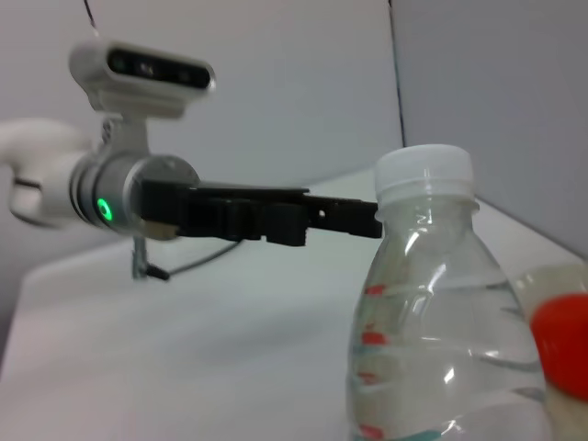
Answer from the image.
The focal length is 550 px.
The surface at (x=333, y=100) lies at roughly 85 cm from the camera.
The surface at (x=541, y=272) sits 48 cm from the camera.
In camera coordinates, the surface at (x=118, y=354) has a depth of 58 cm.
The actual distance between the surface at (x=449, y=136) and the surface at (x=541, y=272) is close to 33 cm.
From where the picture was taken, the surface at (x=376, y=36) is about 83 cm away.
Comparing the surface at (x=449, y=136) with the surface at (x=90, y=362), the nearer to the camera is the surface at (x=90, y=362).
